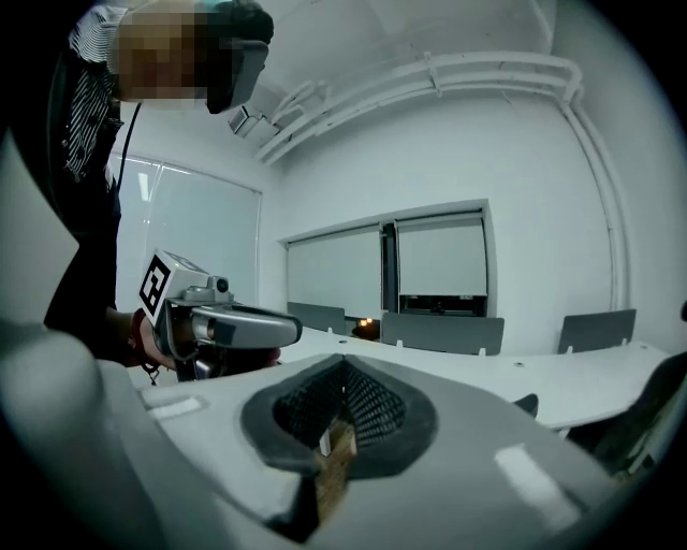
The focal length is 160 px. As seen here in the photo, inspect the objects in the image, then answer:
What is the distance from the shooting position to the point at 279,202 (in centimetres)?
200.5

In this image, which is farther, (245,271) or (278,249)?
(278,249)

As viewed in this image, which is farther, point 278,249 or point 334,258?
point 278,249

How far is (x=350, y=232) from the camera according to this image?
1.597 metres

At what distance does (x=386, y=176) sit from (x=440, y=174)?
1.452 ft

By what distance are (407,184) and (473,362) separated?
1.346m

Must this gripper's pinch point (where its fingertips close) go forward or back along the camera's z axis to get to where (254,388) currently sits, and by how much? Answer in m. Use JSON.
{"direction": "back", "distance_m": 0.044}

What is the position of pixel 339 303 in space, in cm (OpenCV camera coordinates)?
(-4.9, 31.6, 164.0)

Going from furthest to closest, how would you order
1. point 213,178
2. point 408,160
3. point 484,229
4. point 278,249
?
point 278,249 → point 213,178 → point 408,160 → point 484,229

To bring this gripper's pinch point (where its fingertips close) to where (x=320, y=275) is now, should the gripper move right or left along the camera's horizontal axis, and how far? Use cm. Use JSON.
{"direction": "left", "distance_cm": 26.2}

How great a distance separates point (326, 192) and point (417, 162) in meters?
0.919

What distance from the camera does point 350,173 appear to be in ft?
4.739

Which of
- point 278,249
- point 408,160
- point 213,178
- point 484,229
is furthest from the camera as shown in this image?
point 278,249

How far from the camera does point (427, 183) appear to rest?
3.516 ft

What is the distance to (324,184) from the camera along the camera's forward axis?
5.298ft

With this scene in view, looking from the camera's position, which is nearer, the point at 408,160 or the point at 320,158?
the point at 408,160

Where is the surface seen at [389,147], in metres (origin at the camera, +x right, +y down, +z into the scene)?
(0.407, -1.143, 1.233)

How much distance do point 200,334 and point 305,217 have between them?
178.8cm

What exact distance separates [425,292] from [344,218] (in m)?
0.977

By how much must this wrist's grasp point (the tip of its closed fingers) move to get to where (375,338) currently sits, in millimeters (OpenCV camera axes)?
(289, 556, 1305)

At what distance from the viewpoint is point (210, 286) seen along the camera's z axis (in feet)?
0.556

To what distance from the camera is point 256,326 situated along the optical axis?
0.132 metres

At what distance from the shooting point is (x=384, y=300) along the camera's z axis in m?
1.414

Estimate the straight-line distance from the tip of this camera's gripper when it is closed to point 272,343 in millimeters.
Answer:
69

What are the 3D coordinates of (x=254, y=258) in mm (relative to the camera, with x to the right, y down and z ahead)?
(-1053, -170, 1754)

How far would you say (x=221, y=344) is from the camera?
11.9 centimetres

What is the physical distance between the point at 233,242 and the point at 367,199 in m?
1.461
